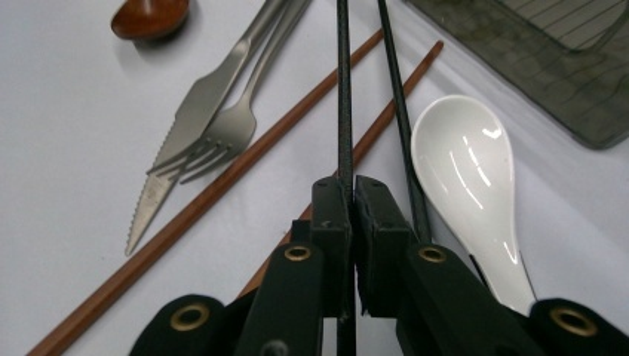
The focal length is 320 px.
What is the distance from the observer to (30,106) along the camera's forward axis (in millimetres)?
179

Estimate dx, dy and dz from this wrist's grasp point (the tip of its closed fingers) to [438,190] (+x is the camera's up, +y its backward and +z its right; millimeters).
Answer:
(1, -22, 43)

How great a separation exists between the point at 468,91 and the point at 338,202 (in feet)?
0.41

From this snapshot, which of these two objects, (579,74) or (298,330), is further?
(579,74)

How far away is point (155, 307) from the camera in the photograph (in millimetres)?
124

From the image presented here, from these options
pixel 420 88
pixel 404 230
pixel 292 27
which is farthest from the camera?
pixel 292 27

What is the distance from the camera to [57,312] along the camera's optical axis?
125mm

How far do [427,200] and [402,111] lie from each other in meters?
0.04

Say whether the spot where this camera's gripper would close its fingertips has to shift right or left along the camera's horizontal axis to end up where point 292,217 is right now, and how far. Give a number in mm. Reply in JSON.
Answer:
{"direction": "left", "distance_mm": 18}

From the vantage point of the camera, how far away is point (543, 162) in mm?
149

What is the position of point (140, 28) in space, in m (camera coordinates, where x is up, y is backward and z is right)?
(0.086, -0.184, -0.100)

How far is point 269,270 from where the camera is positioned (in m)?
0.06

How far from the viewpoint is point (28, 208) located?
0.484ft

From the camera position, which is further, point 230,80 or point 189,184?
point 230,80

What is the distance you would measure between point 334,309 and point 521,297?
0.269ft

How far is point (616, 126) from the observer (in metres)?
0.14

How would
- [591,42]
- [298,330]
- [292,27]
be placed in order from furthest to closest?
[292,27], [591,42], [298,330]

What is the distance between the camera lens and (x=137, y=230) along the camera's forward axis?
139 mm

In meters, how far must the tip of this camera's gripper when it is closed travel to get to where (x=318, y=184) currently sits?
0.02

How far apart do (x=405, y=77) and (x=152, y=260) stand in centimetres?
15.2

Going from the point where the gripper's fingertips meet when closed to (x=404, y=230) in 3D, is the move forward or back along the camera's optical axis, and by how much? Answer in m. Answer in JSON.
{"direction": "back", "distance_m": 0.041}

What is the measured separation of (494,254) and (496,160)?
0.131 feet

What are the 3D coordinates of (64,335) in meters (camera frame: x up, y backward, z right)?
(-0.058, -0.118, -0.092)

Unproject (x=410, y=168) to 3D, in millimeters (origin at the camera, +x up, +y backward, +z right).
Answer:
(4, -141, 42)

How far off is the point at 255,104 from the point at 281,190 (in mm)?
54

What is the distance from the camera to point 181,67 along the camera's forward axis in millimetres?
186

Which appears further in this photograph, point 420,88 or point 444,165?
point 420,88
